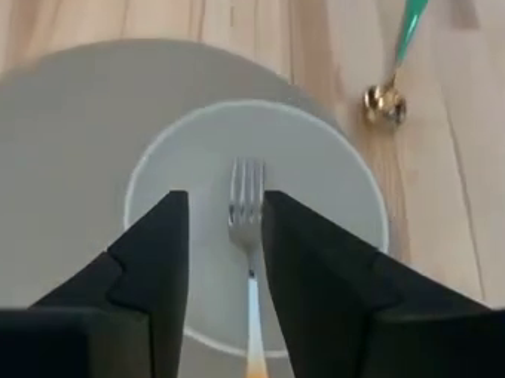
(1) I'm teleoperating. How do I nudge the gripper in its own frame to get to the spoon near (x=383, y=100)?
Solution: 15.1 centimetres right, then 5.3 centimetres down, then 27.8 centimetres forward
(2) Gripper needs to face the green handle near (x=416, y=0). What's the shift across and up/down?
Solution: 20.1 centimetres right, then 1.9 centimetres up
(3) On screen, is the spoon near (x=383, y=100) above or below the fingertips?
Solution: above
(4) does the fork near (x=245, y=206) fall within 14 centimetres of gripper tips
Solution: no
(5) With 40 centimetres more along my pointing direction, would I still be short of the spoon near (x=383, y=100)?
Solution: no
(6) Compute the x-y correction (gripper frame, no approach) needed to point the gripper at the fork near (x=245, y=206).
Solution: 3.3 centimetres right, then 11.4 centimetres down
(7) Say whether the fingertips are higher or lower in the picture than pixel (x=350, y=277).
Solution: higher
